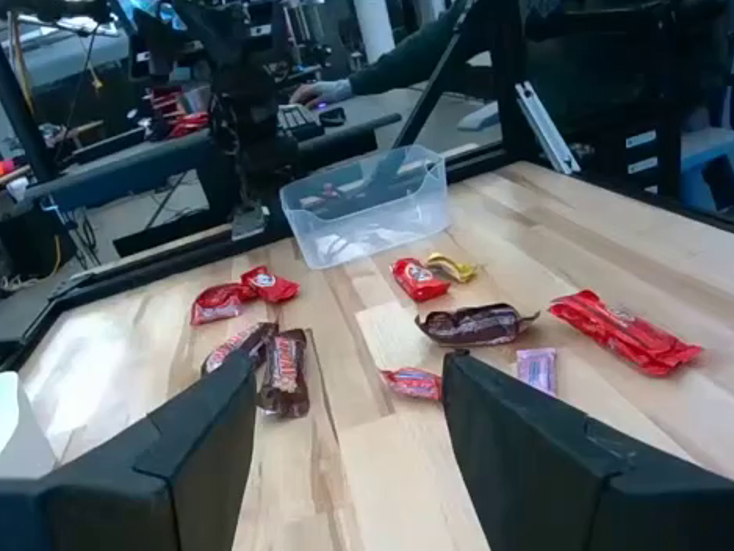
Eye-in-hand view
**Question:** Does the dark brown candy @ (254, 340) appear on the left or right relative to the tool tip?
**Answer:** Left, that's it.

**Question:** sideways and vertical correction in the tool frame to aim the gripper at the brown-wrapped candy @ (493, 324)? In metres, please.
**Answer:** Go 0.128 metres to the right and 0.100 metres down.

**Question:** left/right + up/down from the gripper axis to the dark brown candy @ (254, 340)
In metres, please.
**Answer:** The in-plane displacement from the gripper axis to the dark brown candy @ (254, 340) amounts to 0.057 metres to the left and 0.147 metres down.

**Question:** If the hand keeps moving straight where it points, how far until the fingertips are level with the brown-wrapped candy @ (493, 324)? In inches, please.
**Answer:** 9.7 inches from the fingertips.

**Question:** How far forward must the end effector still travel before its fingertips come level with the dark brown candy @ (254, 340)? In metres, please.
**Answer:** About 0.315 metres, forward only.

